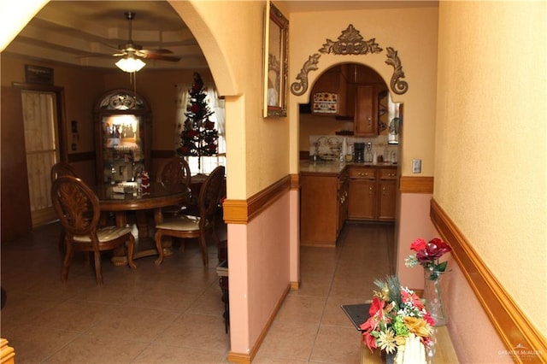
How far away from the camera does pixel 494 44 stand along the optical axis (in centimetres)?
145

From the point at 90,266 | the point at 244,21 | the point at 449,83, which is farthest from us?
the point at 90,266

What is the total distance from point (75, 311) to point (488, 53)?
11.5 feet

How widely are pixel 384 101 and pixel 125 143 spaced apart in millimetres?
4179

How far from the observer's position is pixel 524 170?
1170 millimetres

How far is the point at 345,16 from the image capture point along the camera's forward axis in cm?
387

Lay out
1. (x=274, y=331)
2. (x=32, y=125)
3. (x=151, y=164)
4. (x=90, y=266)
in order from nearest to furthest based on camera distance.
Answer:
(x=274, y=331)
(x=90, y=266)
(x=32, y=125)
(x=151, y=164)

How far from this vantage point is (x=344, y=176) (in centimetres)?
624

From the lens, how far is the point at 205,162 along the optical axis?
25.9 ft

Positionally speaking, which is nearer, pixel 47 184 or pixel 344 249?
pixel 344 249

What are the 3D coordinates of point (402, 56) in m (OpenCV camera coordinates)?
(1.05, -1.03, 3.83)

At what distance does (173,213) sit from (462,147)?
4.33 metres

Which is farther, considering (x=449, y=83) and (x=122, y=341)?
(x=122, y=341)

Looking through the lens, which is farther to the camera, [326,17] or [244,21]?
[326,17]

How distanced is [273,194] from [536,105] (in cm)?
248

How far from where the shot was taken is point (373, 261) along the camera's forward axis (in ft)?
16.6

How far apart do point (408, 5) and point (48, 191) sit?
566 centimetres

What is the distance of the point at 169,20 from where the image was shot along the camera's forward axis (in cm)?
522

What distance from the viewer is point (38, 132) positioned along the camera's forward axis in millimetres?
6695

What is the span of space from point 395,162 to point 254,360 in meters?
4.49

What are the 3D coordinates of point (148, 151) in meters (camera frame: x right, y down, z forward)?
(-2.07, -0.50, 7.73)

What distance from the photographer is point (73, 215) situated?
4219 millimetres

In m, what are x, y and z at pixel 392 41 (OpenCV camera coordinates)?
(0.98, -1.15, 3.83)
